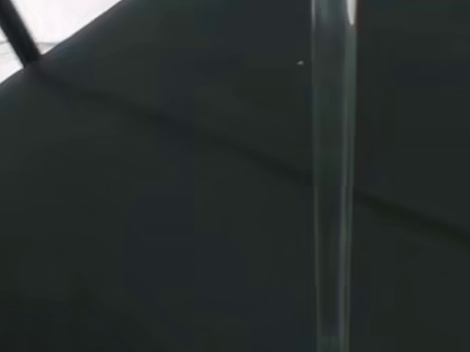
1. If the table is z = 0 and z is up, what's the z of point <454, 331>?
0.0 cm
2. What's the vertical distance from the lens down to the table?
37.7 cm
